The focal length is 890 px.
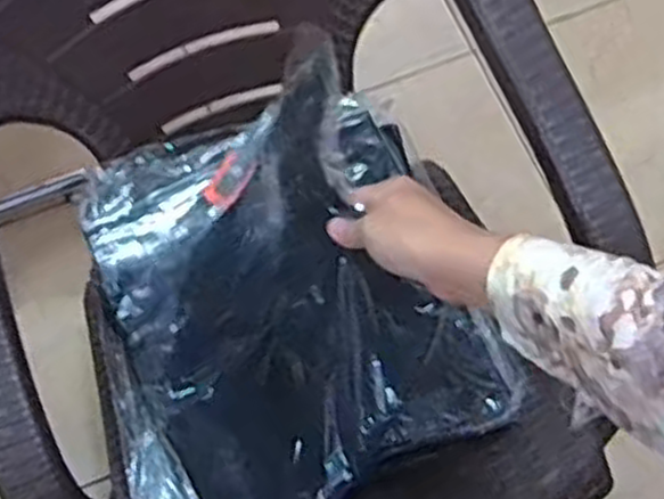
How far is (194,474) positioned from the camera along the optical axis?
27.28 inches

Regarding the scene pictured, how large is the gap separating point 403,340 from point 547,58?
13.05 inches

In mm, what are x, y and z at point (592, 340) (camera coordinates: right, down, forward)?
(130, 45, 448)

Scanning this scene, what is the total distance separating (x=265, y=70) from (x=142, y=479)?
1.379 feet

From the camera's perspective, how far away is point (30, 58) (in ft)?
2.593

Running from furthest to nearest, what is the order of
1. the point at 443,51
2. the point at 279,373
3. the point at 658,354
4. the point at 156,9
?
the point at 443,51, the point at 156,9, the point at 279,373, the point at 658,354

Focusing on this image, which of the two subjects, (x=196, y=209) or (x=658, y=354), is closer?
(x=658, y=354)

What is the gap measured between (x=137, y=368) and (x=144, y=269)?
0.098m

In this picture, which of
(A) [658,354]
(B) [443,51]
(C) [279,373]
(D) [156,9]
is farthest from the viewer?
(B) [443,51]

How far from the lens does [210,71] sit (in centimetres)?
89.0

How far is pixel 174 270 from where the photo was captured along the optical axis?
0.825m

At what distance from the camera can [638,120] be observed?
1.340 m

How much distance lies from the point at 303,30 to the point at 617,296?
45.8 centimetres

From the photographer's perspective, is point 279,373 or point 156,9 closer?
point 279,373

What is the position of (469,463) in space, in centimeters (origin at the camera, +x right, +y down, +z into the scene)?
(12.5, 19.4, 80.5)

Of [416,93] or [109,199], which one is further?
[416,93]

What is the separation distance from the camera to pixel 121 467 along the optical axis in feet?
2.536

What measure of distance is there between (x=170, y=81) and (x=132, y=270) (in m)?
0.193

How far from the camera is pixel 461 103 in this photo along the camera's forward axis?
1.340m

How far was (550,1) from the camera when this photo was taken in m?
1.402

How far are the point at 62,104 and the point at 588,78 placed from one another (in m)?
0.854

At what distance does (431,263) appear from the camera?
1.705 ft

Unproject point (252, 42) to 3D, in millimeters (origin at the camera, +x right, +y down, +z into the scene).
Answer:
(-80, -205, 896)
